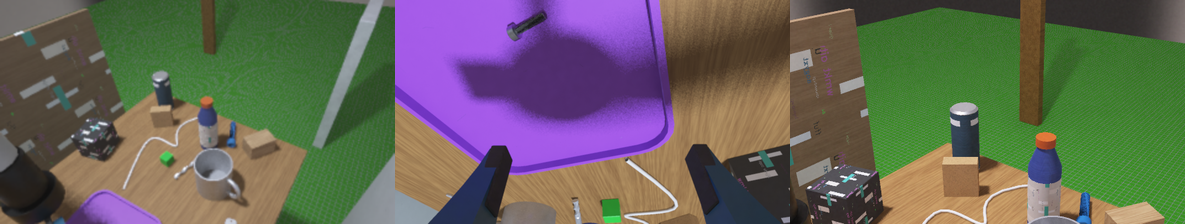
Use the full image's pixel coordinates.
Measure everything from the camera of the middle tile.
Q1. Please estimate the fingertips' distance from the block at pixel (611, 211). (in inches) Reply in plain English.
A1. My estimate: 10.0in.

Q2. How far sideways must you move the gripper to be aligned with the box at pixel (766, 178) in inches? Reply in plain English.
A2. Just about 7.0in to the right.

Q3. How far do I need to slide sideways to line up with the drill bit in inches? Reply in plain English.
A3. 1.1in to the left to line up with the drill bit.

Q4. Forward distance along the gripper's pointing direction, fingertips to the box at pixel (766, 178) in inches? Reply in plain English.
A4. 1.7in.

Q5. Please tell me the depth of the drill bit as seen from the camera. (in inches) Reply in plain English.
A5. It's 14.2in away.

